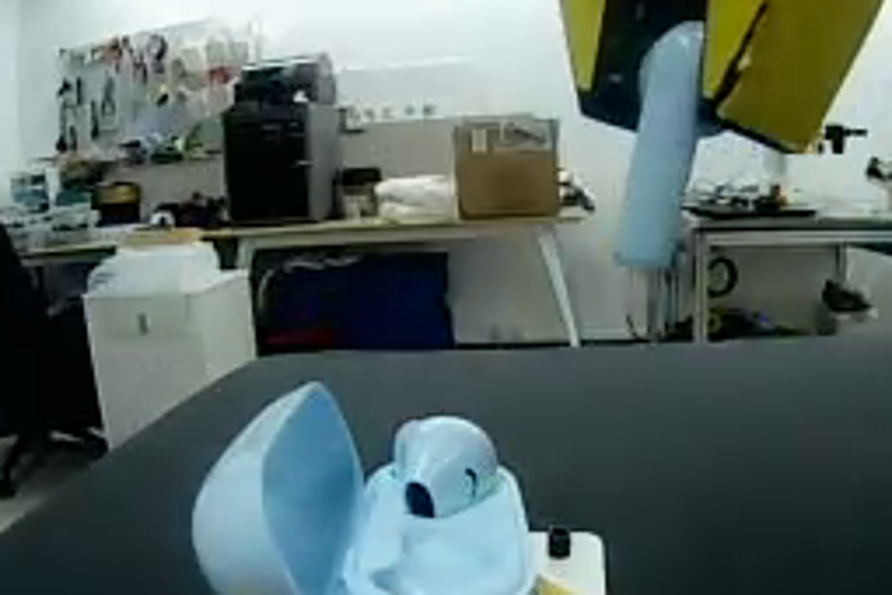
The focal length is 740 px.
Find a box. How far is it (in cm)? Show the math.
Location: (508, 152)
Edge pixels: (456, 168), (557, 168)
Size in the image = 557 - 456 = 101 px
Actual size ≈ 34.4 cm
Depth = focal length * actual size / size in the image = 740 * 34.4 / 101 = 252.0 cm
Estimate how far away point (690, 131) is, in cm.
8.1
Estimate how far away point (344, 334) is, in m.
2.936
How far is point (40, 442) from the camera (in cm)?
256.7
